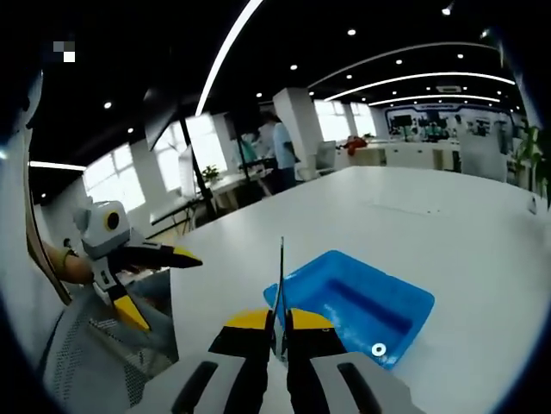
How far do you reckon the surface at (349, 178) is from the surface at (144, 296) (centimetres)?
Approx. 122.5 cm
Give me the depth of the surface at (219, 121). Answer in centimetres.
Approx. 379.3 cm
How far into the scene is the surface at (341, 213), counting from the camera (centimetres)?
Approx. 49.2 cm
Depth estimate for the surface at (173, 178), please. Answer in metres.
Approx. 3.593 m
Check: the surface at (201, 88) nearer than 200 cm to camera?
No
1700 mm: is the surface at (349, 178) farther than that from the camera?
No
